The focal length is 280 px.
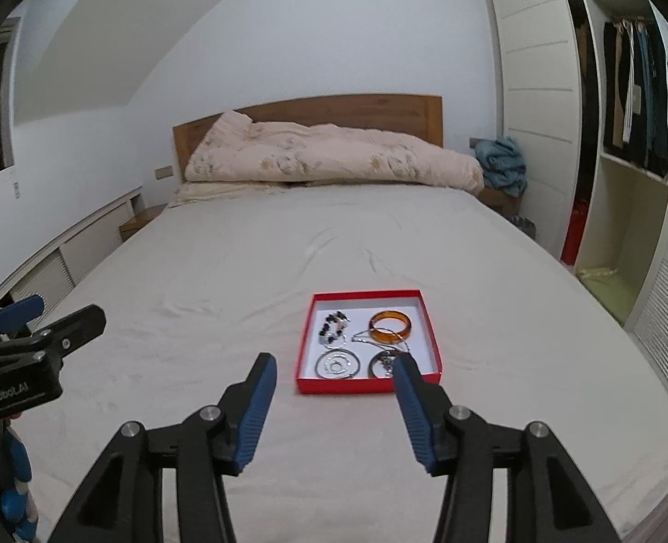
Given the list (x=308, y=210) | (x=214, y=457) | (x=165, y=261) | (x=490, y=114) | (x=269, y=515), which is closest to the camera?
(x=214, y=457)

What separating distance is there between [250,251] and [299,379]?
0.528 m

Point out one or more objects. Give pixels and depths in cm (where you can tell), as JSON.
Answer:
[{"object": "beaded bracelet", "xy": [334, 328]}, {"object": "amber bangle", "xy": [391, 325]}, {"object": "red jewelry box", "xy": [304, 345], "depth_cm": 44.0}, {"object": "dark bangle", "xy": [385, 362]}]

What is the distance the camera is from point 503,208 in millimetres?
1507

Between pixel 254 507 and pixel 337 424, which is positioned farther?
pixel 337 424

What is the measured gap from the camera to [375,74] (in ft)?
4.837

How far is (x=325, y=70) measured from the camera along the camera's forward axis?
1.472 metres

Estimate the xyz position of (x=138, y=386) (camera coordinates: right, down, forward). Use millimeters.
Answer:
(-348, 199, 381)

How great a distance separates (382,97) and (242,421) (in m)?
1.874

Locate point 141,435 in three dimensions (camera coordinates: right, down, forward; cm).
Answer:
(-5.8, 4.8, 6.0)

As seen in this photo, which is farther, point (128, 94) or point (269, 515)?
point (128, 94)

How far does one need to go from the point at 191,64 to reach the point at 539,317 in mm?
2294

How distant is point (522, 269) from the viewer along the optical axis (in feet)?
2.056

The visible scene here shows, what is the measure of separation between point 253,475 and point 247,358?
0.683 feet

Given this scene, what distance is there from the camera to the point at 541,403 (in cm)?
29.9

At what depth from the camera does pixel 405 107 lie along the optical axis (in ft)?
5.055

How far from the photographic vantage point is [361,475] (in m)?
0.264

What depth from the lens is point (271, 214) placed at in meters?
1.088
